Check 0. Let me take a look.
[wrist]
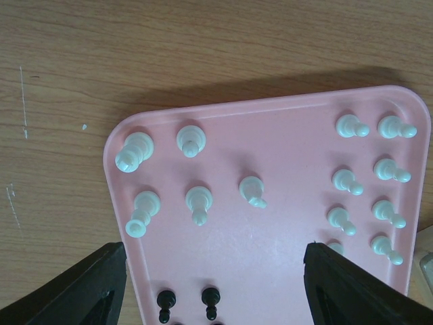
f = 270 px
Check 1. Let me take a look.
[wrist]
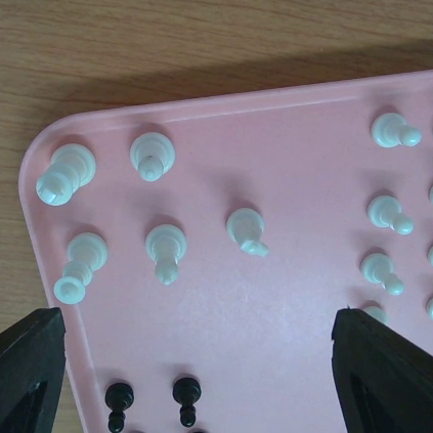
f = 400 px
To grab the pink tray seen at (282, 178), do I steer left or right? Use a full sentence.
In the photo, the pink tray seen at (282, 178) is found to the right of the gripper.

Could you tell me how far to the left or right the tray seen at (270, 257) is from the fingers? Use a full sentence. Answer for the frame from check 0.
The left/right displacement of the tray seen at (270, 257) relative to the tool tip is 0.045 m right.

